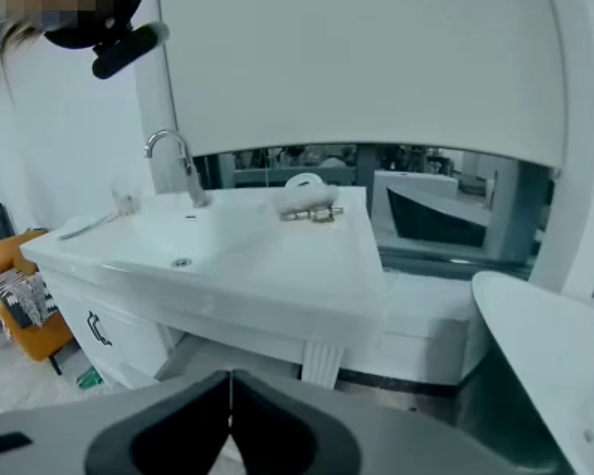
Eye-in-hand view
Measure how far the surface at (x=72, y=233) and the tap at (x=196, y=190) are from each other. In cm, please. Around 46.5 centimetres.
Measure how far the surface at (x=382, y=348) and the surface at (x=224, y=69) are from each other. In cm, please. Around 122.7 centimetres.
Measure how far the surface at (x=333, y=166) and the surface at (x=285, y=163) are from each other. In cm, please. Around 29.8 centimetres.
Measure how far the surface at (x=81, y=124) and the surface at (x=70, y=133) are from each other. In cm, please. Around 12.8 centimetres.
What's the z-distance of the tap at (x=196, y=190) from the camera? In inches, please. 24.8 inches or so.
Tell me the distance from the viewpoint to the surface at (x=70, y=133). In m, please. 0.738 metres or so.
